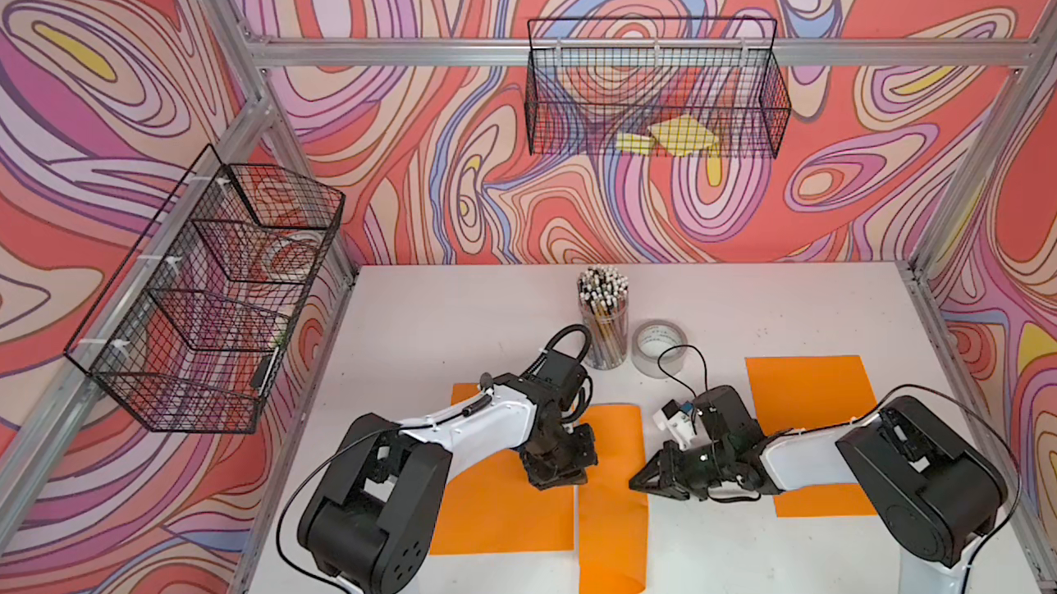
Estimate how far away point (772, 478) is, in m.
0.726
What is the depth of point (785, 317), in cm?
115.1
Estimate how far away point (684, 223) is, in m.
1.199
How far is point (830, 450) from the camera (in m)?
0.612
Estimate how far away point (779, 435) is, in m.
0.745
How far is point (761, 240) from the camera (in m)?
1.226
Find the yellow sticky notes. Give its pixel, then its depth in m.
(682, 133), 0.933 m
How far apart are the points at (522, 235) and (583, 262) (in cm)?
13.8
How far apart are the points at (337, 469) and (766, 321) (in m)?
0.822
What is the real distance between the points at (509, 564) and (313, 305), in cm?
63.5
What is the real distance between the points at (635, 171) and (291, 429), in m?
0.766
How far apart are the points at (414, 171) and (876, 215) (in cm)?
89.5
